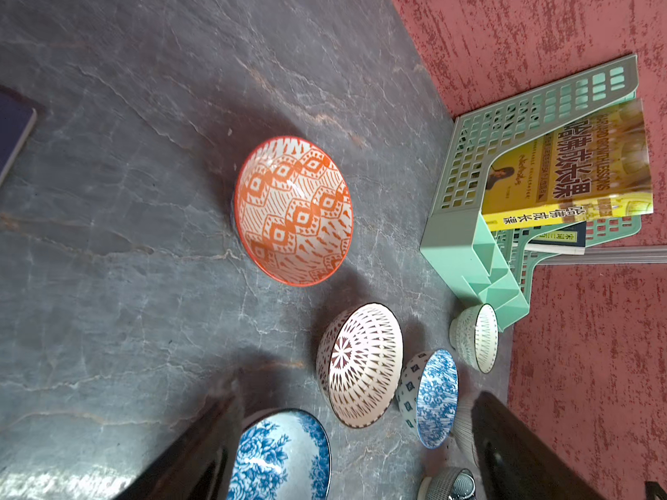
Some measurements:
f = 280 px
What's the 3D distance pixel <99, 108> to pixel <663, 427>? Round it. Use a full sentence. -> Pixel <663, 427> lies at a distance from pixel <99, 108> of about 104 centimetres.
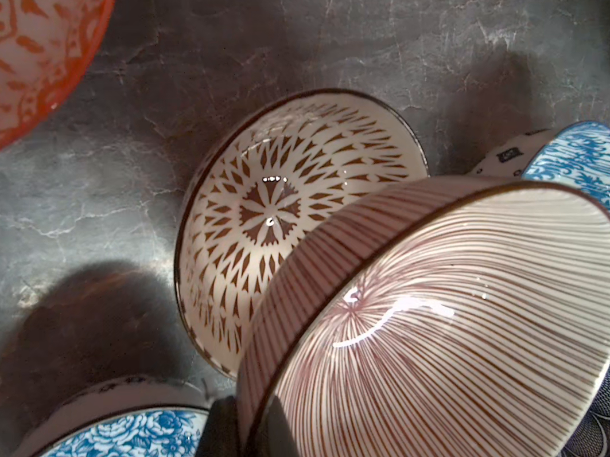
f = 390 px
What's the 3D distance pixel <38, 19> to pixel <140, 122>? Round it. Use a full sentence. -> Pixel <140, 122> lies at a distance from pixel <38, 19> of about 5 centimetres.
